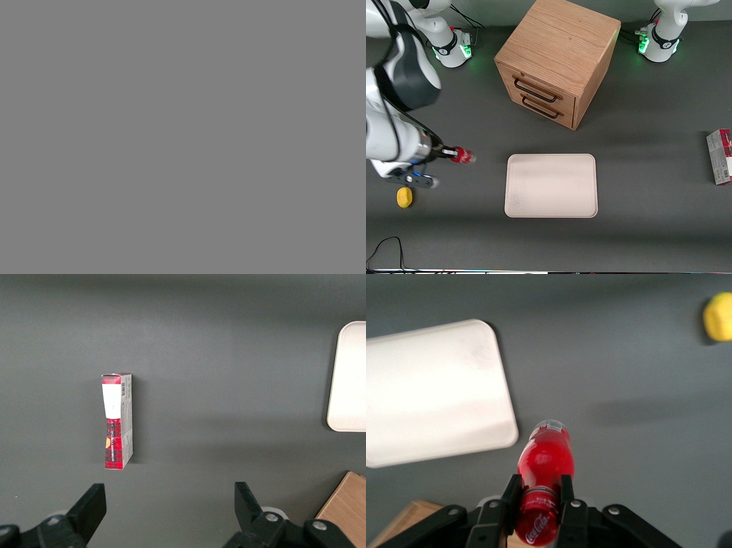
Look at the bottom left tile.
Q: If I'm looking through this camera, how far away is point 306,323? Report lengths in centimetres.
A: 51.0 centimetres
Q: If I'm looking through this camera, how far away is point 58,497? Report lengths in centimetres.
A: 58.8 centimetres
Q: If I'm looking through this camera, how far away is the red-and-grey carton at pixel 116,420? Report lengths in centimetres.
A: 45.2 centimetres
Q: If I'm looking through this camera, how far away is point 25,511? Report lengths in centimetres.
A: 59.4 centimetres
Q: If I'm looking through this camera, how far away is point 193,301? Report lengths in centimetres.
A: 49.9 centimetres
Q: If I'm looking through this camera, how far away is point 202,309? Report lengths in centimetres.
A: 50.2 centimetres
